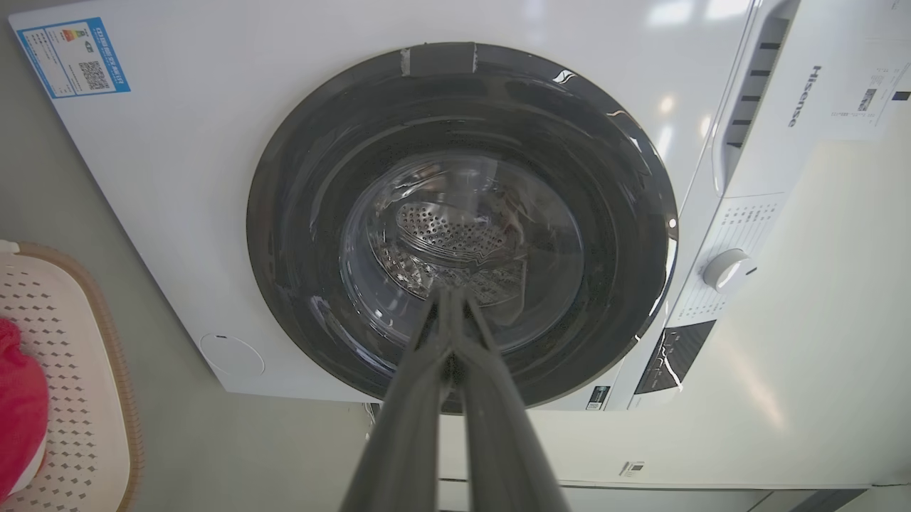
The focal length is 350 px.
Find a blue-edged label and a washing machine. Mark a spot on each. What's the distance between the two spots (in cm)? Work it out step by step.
Blue-edged label: pixel (77, 73), depth ≈ 32.5 cm
Washing machine: pixel (356, 151), depth ≈ 33.7 cm
Difference in the image plane ≈ 29.6 cm
Depth difference = 33.7 - 32.5 = 1.2 cm
Straight-line distance = sqrt(difference in the image plane^2 + depth difference^2) = sqrt(29.6^2 + 1.2^2) = 29.6 cm
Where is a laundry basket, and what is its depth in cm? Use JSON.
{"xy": [93, 385], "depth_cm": 30.0}
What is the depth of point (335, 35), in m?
0.296
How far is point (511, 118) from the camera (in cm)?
30.7
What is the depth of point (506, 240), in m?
0.431
